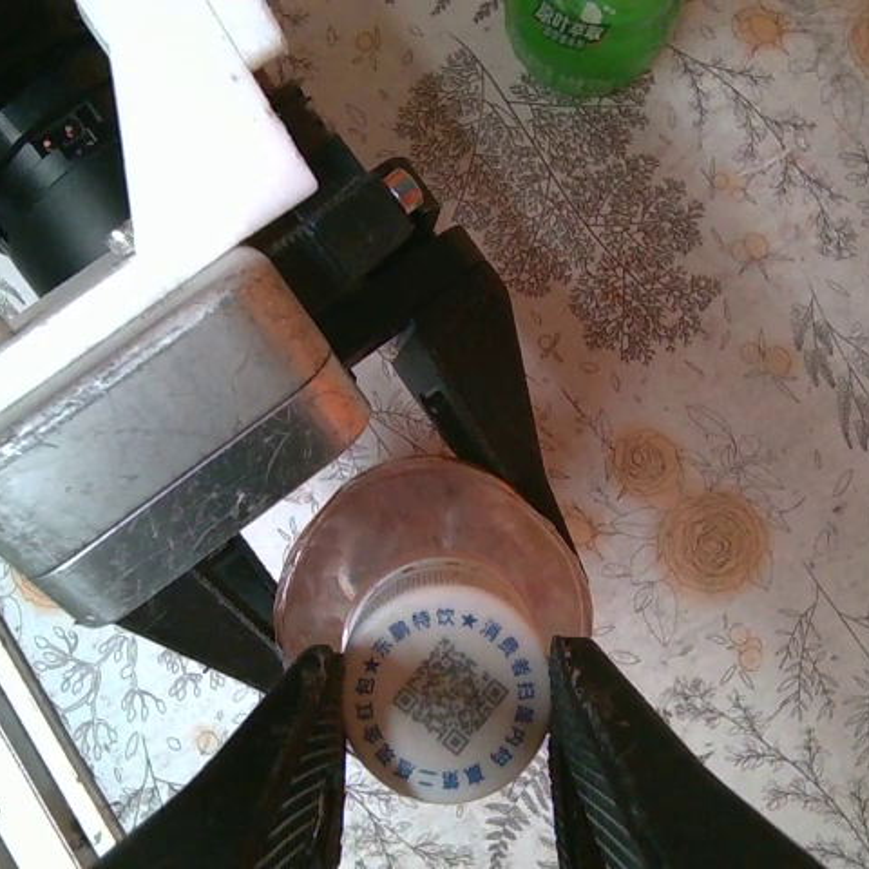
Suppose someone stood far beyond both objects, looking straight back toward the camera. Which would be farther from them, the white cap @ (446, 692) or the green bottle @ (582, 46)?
The white cap.
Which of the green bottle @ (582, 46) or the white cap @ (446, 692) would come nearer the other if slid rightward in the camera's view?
The white cap.
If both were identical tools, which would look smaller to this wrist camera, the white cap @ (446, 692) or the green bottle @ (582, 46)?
The green bottle.
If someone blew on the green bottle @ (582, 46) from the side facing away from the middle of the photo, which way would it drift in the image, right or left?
Left.
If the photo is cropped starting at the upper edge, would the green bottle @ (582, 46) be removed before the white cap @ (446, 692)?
Yes.
